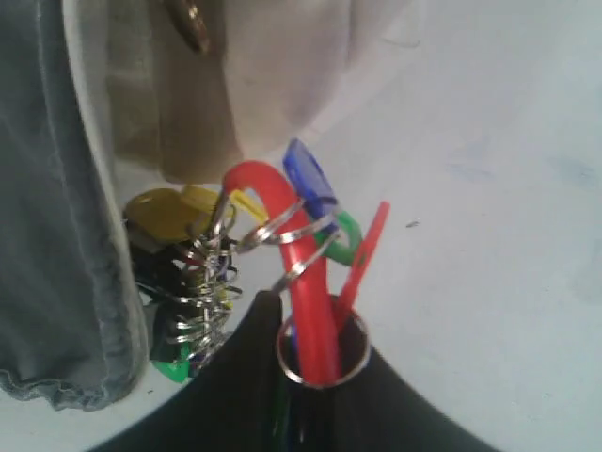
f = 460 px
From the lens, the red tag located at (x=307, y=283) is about 3.6 in away.
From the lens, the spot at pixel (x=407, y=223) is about 11.0 in away.
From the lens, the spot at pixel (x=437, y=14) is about 10.6 in away.
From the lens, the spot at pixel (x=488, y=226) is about 11.2 in away.
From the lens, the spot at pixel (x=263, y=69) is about 5.3 in away.
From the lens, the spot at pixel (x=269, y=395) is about 2.9 in away.
